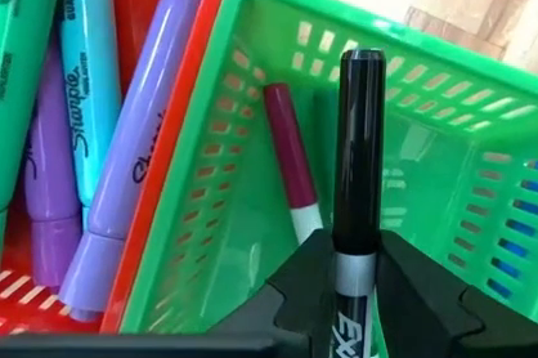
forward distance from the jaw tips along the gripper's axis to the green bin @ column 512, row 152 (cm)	4.6
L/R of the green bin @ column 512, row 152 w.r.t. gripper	right
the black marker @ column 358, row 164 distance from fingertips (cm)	2.7
